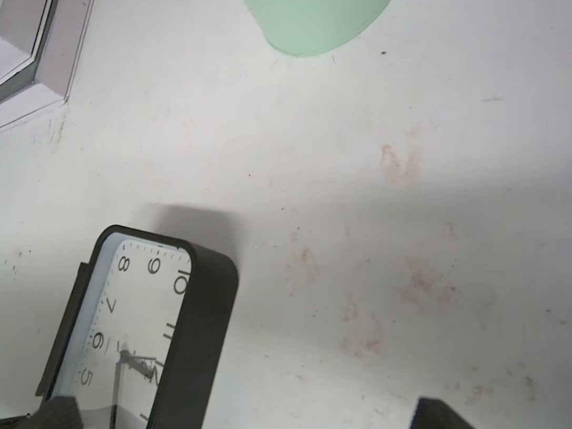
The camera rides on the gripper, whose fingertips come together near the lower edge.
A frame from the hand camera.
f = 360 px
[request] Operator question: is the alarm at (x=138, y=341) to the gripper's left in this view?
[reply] yep
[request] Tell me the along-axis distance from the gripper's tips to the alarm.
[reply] 10.0 cm forward.
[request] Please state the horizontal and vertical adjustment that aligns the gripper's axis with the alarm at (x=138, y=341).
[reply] 6.3 cm left and 7.5 cm down.
